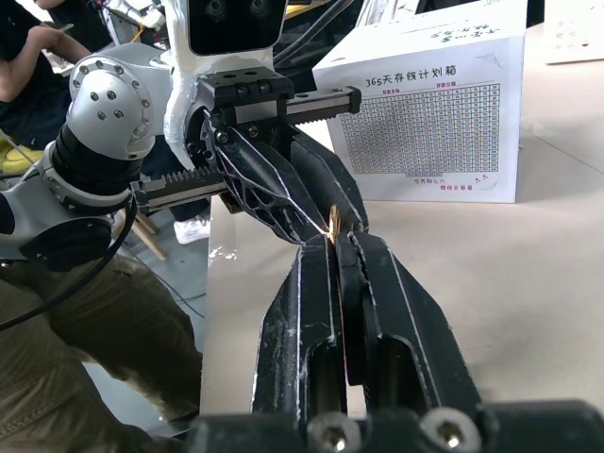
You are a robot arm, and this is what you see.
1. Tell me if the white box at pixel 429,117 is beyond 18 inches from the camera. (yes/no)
no
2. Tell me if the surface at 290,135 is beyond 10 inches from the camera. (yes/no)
no
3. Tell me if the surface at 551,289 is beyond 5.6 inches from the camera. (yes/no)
yes
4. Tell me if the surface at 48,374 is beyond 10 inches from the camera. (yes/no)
yes
